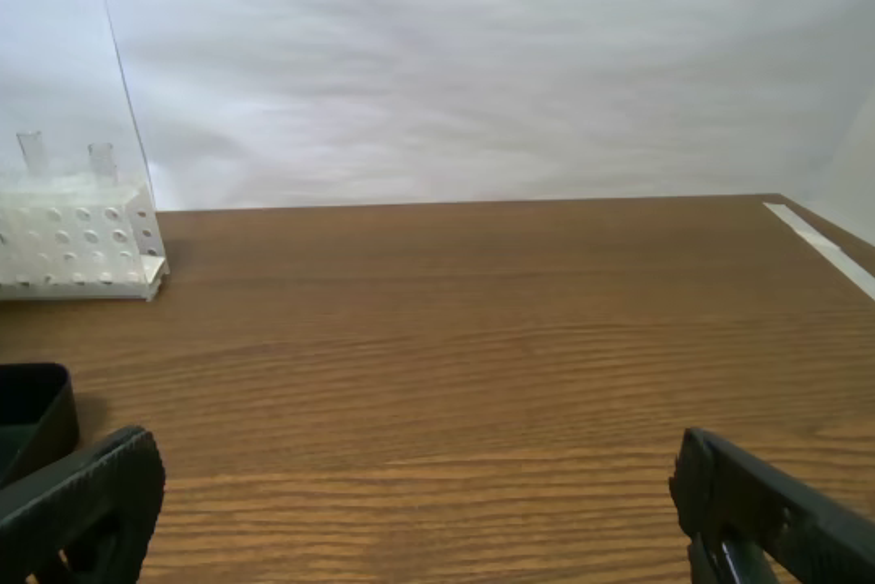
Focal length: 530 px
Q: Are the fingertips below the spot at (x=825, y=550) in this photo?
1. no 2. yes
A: 1
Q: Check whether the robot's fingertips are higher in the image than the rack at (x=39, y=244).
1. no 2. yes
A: 1
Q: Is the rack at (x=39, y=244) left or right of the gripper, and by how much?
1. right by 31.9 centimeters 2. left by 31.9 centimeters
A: 2
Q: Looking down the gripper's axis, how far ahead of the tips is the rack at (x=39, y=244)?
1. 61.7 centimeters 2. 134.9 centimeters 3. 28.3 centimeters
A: 3
